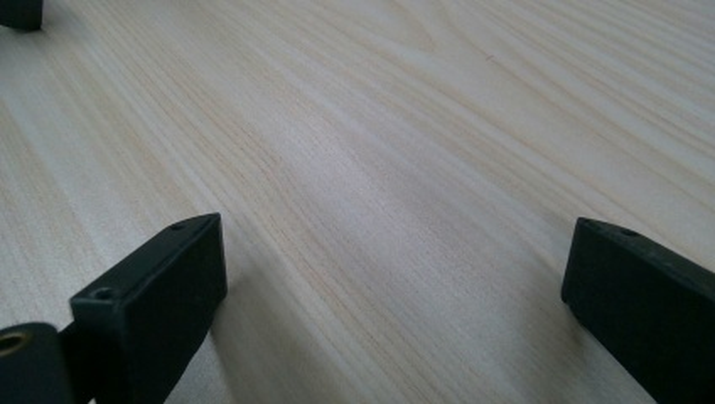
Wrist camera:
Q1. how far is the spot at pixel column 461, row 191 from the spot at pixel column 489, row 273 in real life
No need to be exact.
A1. Looks like 0.03 m.

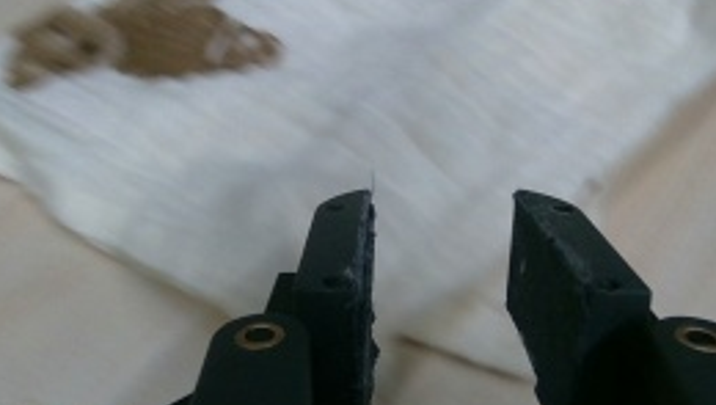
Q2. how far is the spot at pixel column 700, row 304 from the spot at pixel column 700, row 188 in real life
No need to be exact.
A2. Looks like 0.04 m.

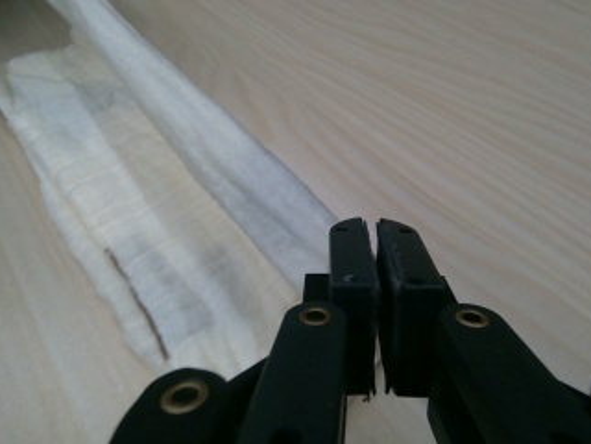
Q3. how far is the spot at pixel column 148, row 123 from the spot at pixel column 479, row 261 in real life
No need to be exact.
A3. Looks like 0.19 m.

